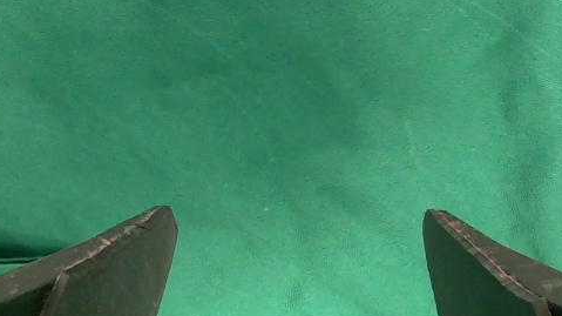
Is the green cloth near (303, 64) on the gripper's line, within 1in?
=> yes
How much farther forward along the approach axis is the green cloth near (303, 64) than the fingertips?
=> The green cloth near (303, 64): 0.065m.
